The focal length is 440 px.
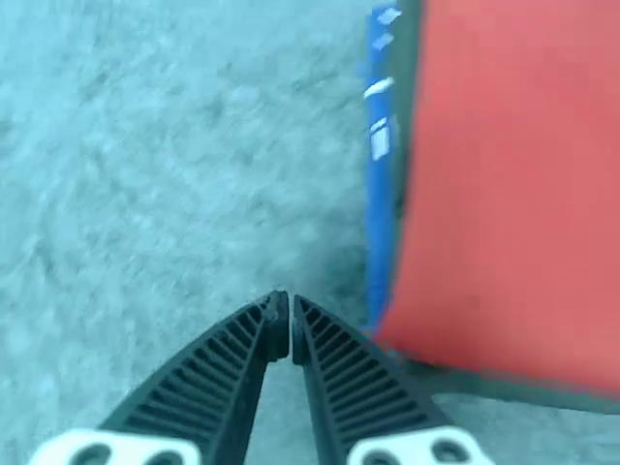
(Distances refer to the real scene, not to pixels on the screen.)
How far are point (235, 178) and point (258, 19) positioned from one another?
0.300 ft

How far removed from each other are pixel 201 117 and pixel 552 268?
16.0 cm

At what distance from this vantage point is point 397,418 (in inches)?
3.30

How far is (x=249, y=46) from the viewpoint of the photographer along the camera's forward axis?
0.221 metres

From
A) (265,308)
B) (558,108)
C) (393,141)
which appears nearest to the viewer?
(265,308)

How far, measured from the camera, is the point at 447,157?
143 mm

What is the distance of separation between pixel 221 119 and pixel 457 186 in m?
0.119

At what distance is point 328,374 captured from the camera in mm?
98

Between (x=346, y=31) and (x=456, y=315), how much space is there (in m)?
0.167

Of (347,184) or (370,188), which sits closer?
(370,188)

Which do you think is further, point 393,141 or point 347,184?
point 347,184

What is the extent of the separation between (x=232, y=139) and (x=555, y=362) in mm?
156

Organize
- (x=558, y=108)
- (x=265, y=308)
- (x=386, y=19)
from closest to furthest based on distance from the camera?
(x=265, y=308), (x=558, y=108), (x=386, y=19)

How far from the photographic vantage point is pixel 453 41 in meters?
0.158

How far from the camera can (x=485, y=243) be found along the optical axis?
13.2 centimetres

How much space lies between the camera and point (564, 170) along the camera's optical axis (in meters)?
0.142

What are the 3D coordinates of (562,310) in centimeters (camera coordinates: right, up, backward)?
(7.0, -2.2, -12.7)

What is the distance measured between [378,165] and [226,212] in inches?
2.72

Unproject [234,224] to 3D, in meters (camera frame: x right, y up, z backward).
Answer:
(-0.037, 0.004, -0.190)

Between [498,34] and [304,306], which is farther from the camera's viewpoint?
[498,34]

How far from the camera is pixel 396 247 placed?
0.515ft

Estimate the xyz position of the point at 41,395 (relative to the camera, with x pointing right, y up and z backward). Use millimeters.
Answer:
(-103, -60, -162)

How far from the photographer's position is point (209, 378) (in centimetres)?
9.7
